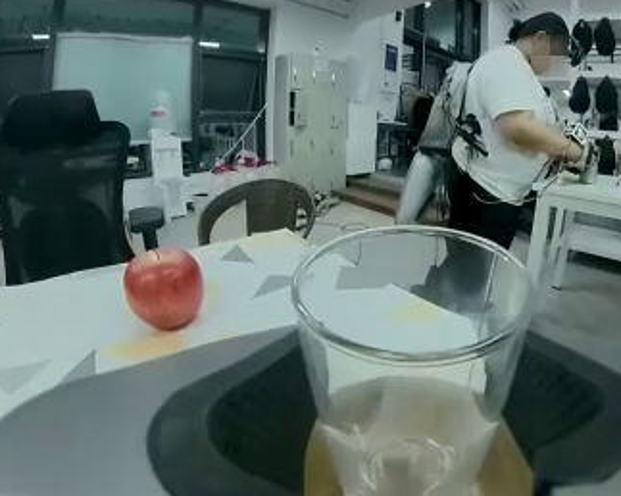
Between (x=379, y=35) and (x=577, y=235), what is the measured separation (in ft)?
14.285

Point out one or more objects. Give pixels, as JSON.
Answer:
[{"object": "clear empty glass", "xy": [412, 389]}]

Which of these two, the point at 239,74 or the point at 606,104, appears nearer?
the point at 606,104

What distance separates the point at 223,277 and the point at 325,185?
360.7 cm

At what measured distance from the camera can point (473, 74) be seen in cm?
83.0

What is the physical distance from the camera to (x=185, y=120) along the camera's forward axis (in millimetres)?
3443

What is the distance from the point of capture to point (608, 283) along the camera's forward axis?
1.342m

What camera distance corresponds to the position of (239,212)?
3.043m

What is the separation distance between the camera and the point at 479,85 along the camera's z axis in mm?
814

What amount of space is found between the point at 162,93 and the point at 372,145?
2826 mm

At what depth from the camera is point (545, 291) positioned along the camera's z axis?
4.807 feet

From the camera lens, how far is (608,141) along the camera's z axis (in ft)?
3.728

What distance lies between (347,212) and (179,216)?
1833mm

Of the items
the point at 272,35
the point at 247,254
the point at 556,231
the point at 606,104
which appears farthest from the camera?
the point at 272,35

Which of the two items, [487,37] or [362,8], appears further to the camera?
[487,37]

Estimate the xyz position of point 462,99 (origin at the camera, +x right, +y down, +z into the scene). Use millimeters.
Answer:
(563, -570, 903)

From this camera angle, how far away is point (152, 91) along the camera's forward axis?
313.2 centimetres

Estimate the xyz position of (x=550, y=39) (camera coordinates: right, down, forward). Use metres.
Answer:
(0.880, -0.788, 0.659)
